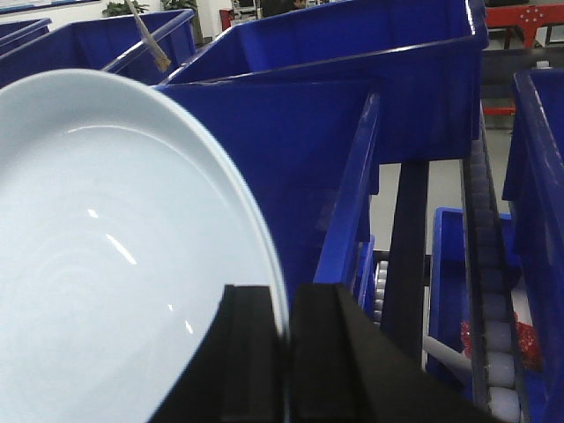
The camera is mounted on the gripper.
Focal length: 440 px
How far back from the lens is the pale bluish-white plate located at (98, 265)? ~16.3 centimetres
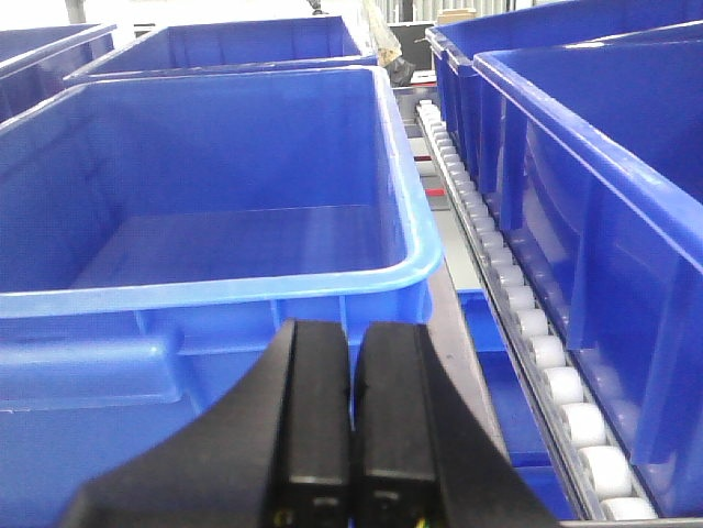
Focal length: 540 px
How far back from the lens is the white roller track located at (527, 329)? ~45.8 centimetres
